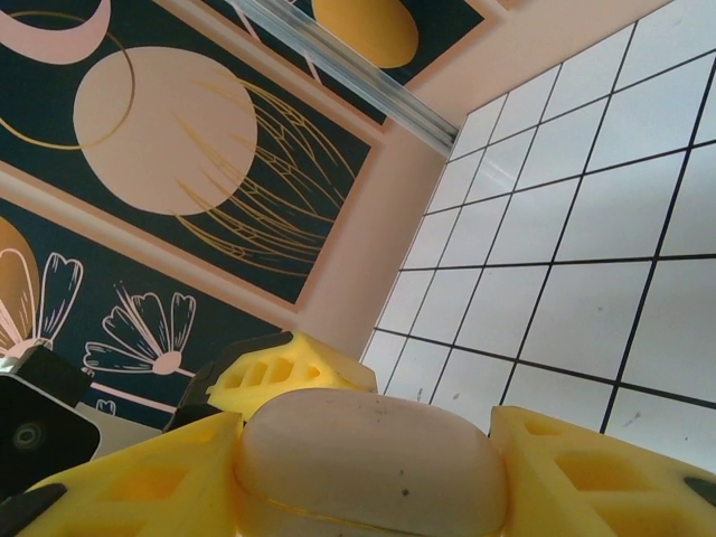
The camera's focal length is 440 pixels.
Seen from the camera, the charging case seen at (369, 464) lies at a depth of 7.3 cm.
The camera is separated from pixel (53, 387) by 14.4 cm.
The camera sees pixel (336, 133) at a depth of 75.4 cm.
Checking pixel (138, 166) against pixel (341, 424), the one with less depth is pixel (341, 424).
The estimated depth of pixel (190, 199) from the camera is 66.4 cm.
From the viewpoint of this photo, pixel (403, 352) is 57.9 cm away.
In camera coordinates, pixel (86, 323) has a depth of 60.7 cm.
